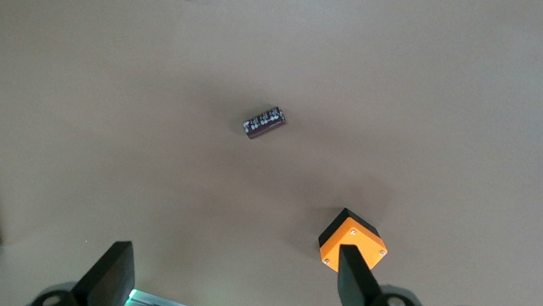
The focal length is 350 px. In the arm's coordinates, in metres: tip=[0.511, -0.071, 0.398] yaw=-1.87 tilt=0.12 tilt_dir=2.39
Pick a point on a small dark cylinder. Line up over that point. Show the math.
Small dark cylinder: pixel (265, 122)
Where the gripper would land: (266, 105)
Error right in the image: about -0.003 m
Error up in the image: about -0.022 m
Image right, in the arm's axes = (cos(yaw), sin(yaw)) = (cos(-1.87), sin(-1.87)) = (-0.295, -0.956)
Image up, in the arm's axes = (-sin(yaw), cos(yaw)) = (0.956, -0.295)
Move = error right * image right + error up * image up = -0.003 * (-0.295, -0.956) + (-0.022) * (0.956, -0.295) = (-0.020, 0.009) m
Target = tip + move = (0.511, -0.071) + (-0.020, 0.009) = (0.491, -0.062) m
Distance to move = sqrt((-0.020)^2 + 0.009^2) = 0.022 m
Lined up already (within 0.02 m)? 0.022 >= 0.02, so no
